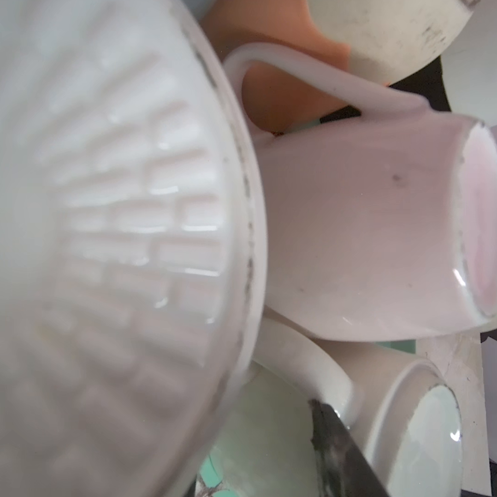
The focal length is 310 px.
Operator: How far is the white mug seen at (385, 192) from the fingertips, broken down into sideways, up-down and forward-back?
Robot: Right 37 mm / up 63 mm / forward 22 mm.
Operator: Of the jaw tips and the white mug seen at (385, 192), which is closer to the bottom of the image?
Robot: The jaw tips.
